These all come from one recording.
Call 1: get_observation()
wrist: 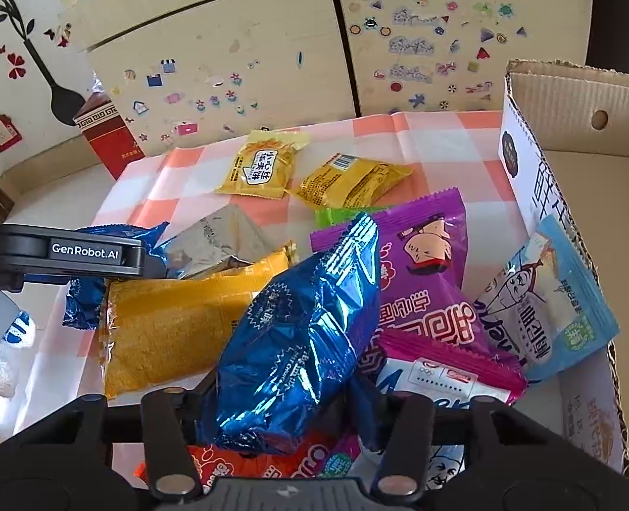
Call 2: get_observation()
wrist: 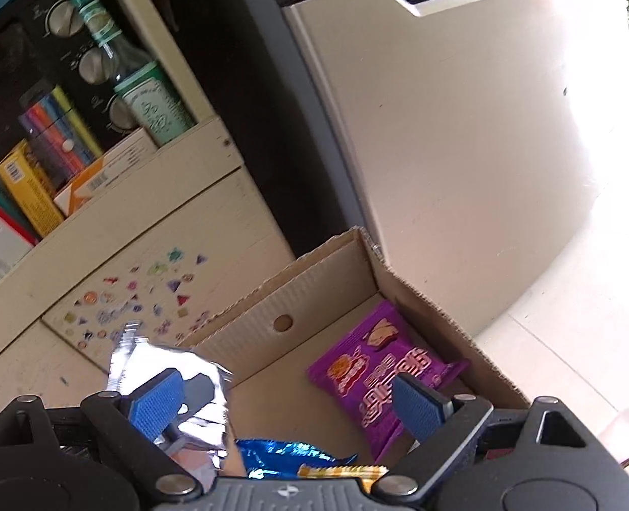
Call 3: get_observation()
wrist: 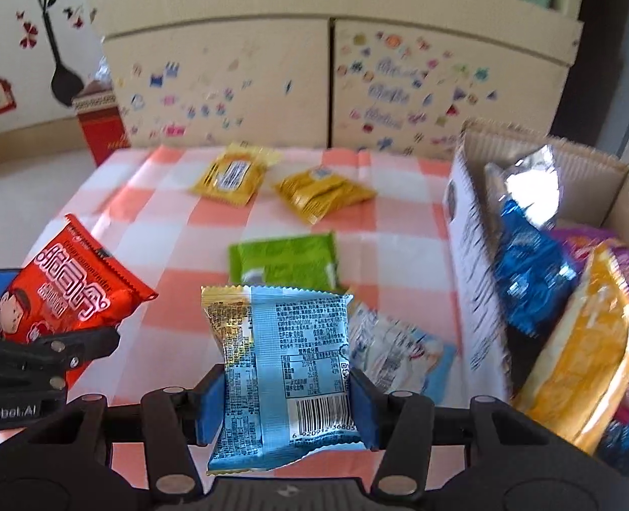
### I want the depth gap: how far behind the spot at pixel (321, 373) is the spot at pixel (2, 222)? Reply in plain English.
63.9 cm.

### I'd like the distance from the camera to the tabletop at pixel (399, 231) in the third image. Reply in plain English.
It's roughly 31.2 cm from the lens.

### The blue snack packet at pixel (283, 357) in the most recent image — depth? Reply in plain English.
Roughly 13.0 cm.

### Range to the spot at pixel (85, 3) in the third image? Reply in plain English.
Maybe 65.8 cm.

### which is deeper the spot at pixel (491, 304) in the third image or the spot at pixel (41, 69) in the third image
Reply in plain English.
The farther one is the spot at pixel (41, 69) in the third image.

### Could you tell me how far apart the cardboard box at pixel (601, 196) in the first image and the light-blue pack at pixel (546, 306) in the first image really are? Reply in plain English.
About 16.1 cm apart.

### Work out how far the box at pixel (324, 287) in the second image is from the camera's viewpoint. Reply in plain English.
It's roughly 32.5 cm from the lens.

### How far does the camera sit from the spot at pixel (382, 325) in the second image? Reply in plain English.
Approximately 29.0 cm.

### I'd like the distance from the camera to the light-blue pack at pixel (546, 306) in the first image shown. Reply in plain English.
Around 14.7 cm.

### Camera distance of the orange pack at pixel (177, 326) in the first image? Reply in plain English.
That's 18.2 cm.

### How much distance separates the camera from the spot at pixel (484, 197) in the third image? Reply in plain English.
Somewhere near 30.3 cm.

